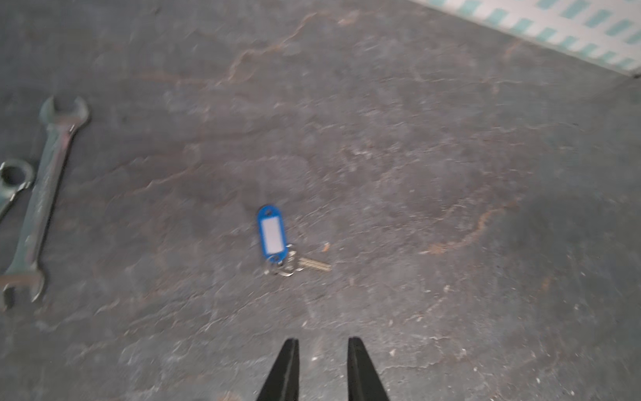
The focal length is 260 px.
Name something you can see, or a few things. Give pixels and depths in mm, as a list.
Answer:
- blue-tagged key (272, 238): 234 mm

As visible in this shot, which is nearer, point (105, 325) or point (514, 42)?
point (105, 325)

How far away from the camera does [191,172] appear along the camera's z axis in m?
0.23

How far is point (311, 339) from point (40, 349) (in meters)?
0.19

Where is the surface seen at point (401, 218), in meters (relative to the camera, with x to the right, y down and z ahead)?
(0.089, 0.018, 0.285)

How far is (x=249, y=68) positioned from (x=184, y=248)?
0.592 feet

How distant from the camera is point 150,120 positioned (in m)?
0.23

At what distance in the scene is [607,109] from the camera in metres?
0.47

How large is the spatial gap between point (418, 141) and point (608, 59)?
56.2 cm

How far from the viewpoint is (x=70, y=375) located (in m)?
0.18

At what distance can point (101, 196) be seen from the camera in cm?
20.8

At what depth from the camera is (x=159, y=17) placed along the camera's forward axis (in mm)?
261

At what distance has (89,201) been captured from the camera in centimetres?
20.5

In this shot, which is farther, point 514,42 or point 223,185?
point 514,42

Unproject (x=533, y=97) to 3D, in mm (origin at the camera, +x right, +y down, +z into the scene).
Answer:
(337, -151, 413)

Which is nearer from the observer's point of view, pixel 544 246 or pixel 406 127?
pixel 406 127

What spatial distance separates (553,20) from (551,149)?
245mm

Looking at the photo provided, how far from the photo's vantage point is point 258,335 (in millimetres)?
215
